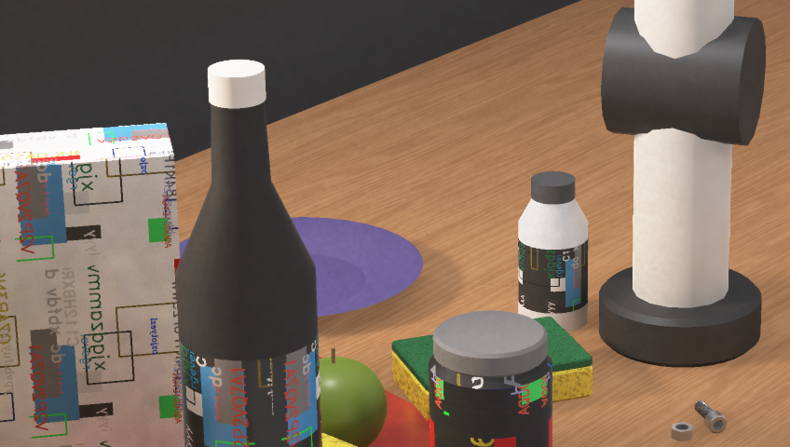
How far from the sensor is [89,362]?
1.53 metres

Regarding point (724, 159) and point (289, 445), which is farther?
point (724, 159)

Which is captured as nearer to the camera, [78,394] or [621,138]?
[78,394]

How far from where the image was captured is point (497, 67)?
2.33m

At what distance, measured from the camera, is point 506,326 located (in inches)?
60.03

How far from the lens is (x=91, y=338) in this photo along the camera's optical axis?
5.002 feet

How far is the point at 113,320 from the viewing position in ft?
5.00

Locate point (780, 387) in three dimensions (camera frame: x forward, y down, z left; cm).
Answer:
(169.2, 10.7, -25.1)

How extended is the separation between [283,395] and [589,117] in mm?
851

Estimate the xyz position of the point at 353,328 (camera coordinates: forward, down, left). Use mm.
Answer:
(1796, 72, 29)

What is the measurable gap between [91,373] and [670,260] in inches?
16.16

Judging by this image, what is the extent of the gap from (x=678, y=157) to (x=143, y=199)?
1.256 ft

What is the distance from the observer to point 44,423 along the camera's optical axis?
1539 mm

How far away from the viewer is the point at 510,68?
7.634ft

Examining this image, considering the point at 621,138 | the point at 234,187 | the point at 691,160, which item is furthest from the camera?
the point at 621,138

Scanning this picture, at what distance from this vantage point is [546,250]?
175.8cm

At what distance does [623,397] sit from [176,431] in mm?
307
